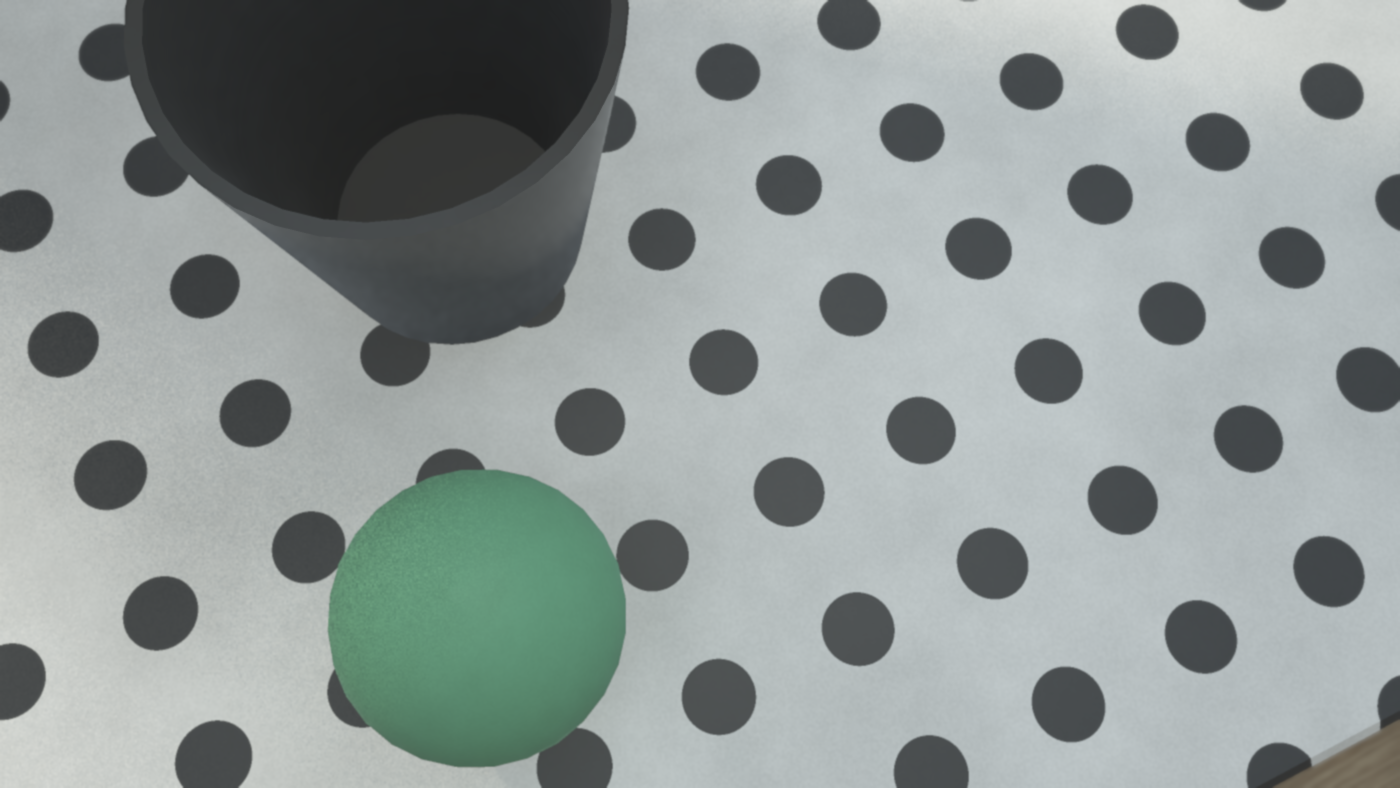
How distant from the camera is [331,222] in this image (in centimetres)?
21.3

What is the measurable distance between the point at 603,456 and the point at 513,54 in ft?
0.29

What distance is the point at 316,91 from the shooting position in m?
0.28

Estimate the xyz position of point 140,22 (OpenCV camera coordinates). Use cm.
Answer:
(-9.4, -6.2, 22.2)

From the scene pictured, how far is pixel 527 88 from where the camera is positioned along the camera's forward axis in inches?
11.64

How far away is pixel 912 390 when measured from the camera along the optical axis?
0.989 ft

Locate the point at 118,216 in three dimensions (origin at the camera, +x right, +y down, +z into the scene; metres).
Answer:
(-0.135, -0.041, 0.308)

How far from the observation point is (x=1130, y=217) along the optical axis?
0.32 metres

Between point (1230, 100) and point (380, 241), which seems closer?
point (380, 241)

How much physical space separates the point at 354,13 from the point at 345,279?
0.07 metres

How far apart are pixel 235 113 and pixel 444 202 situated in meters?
0.06

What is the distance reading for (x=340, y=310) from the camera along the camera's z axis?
303 millimetres

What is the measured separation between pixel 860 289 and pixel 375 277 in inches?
4.66

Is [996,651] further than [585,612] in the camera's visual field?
Yes

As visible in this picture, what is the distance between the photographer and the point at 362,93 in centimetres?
29.5

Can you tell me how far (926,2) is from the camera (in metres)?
0.33

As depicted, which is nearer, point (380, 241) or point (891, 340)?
point (380, 241)
